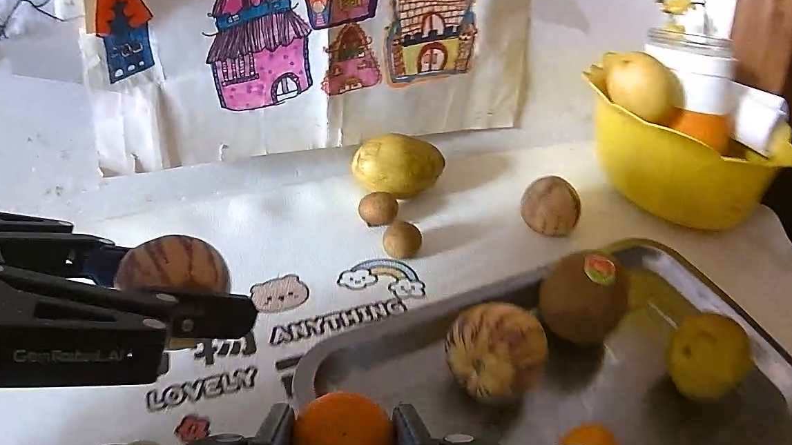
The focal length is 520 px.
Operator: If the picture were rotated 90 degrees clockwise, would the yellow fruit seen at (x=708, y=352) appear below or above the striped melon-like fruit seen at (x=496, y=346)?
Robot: below
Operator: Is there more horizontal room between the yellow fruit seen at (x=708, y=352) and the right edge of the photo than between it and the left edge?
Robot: no
